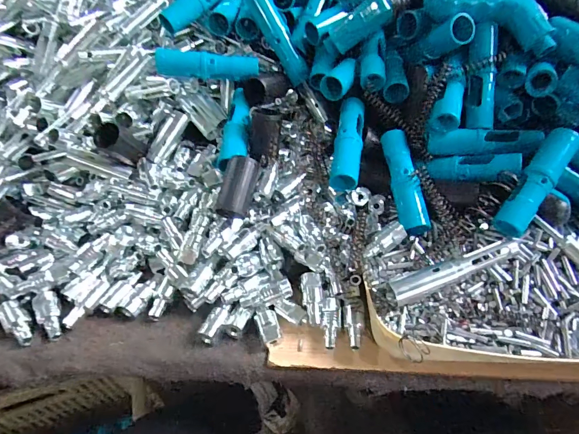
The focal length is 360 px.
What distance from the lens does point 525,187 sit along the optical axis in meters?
0.345

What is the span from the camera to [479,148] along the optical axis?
0.396m

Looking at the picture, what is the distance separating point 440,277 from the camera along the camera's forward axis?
0.323 meters

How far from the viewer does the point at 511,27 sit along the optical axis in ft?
1.307

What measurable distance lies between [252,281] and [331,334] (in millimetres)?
100

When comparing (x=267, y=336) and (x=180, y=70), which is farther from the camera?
(x=180, y=70)

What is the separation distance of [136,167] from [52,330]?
0.199m

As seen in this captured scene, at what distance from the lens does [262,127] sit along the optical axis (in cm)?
43.4

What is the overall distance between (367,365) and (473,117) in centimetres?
30.4

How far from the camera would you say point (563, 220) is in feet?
1.173

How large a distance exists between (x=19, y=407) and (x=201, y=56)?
669mm

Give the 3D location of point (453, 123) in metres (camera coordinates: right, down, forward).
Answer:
(0.183, -0.103, 0.391)

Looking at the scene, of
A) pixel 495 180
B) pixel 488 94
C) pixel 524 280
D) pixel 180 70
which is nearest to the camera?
pixel 524 280

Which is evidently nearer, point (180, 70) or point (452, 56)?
point (452, 56)

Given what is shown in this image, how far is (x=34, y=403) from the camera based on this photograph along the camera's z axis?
0.680 meters

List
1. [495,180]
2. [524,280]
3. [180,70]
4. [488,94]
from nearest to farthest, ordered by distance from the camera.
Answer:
[524,280], [495,180], [488,94], [180,70]

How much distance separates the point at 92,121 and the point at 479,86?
477 mm

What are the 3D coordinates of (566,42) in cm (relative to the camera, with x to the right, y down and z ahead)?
(31.2, -19.7, 38.6)

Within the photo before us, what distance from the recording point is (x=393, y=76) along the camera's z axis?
0.439m

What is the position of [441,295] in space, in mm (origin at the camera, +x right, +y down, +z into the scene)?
(143, 74, 332)

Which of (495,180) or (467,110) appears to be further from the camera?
(467,110)

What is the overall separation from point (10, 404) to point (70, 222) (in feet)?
1.347

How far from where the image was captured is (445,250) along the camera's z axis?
362mm
